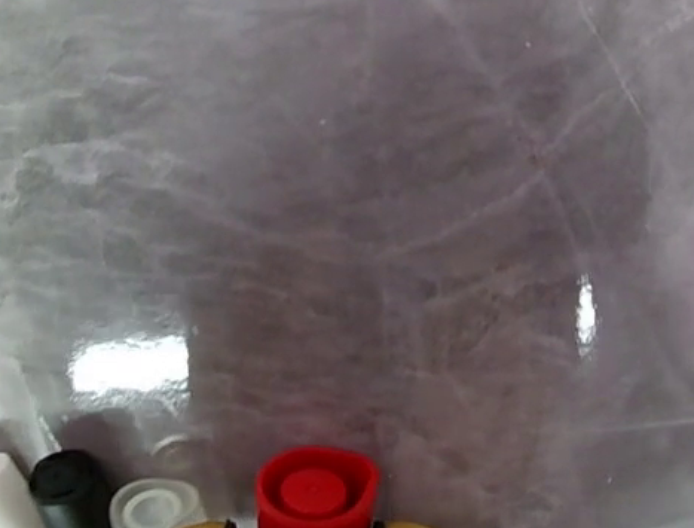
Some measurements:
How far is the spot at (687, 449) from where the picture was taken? 8.7 cm
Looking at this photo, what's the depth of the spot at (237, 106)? 7.3 cm
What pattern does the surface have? It has a marble-like pattern with pale veins running through grey-brown.
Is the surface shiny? Yes, it is glossy and reflects bright light.
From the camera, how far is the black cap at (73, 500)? 8.8 cm
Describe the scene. A glossy, marbled grey-brown surface fills most of the view, with bright light reflecting off it. Along the bottom edge are a red part with a round raised centre, a dark cylindrical object and a whitish round piece. Most of the surface is otherwise empty.
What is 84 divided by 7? 84 divided by 7 is 12.
